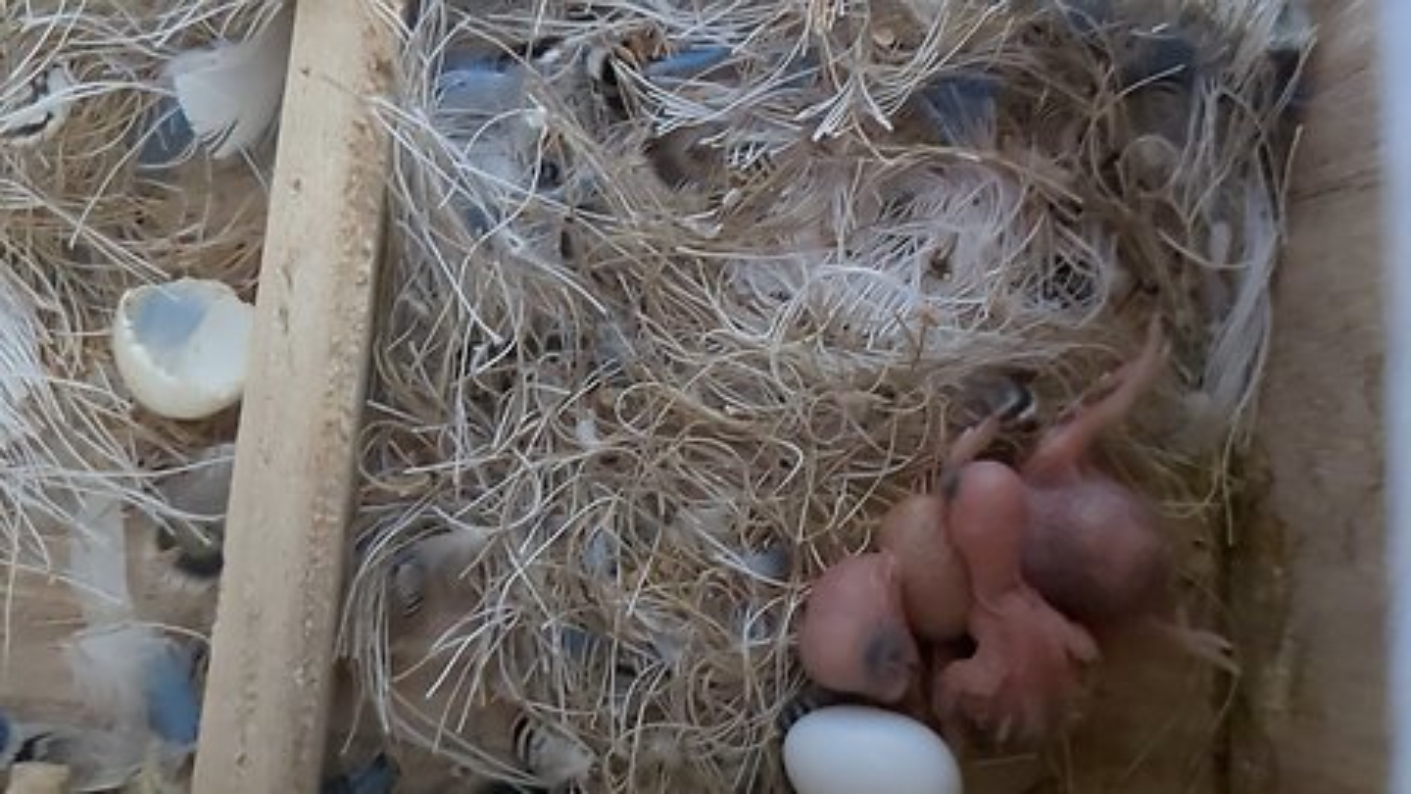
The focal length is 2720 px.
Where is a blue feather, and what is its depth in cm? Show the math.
Pixel: (171, 695)
Endpoints: (166, 645), (177, 745)
Size in the image = sqrt((177 - 166)^2 + (745 - 645)^2) = 101 px
Physical size: about 1.1 cm
Depth = focal length * physical size / size in the image = 2720 * 1.1 / 101 = 29.6 cm
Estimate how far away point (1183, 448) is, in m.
0.297
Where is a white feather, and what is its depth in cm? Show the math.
Pixel: (101, 560)
Endpoints: (95, 495), (104, 624)
Size in the image = sqrt((104 - 95)^2 + (624 - 495)^2) = 129 px
Physical size: about 1.4 cm
Depth = focal length * physical size / size in the image = 2720 * 1.4 / 129 = 29.5 cm
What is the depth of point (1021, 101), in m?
0.297
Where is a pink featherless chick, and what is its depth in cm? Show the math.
Pixel: (1053, 566)
Endpoints: (997, 736), (1153, 322)
Size in the image = sqrt((1153 - 997)^2 + (736 - 322)^2) = 442 px
Physical size: about 4.5 cm
Depth = focal length * physical size / size in the image = 2720 * 4.5 / 442 = 27.7 cm
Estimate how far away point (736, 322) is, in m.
0.290
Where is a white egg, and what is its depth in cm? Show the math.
Pixel: (183, 348)
Endpoints: (136, 289), (230, 404)
Size in the image = sqrt((230 - 136)^2 + (404 - 289)^2) = 149 px
Physical size: about 1.5 cm
Depth = focal length * physical size / size in the image = 2720 * 1.5 / 149 = 27.4 cm
